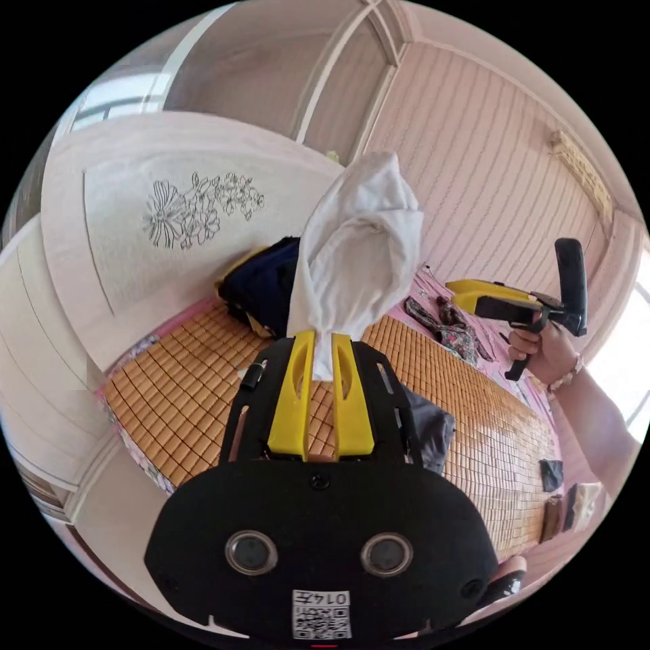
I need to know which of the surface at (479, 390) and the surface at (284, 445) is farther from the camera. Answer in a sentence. In this photo, of the surface at (479, 390) and the surface at (284, 445), the more distant one is the surface at (479, 390).
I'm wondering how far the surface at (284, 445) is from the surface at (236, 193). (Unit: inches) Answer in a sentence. The straight-line distance between the surface at (236, 193) and the surface at (284, 445) is 22.9 inches.
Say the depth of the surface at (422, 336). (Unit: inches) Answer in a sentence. In camera coordinates, the surface at (422, 336) has a depth of 28.6 inches.
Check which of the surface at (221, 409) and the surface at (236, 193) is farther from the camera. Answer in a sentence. Comparing how far the surface at (221, 409) and the surface at (236, 193) are from the camera, the farther is the surface at (236, 193).
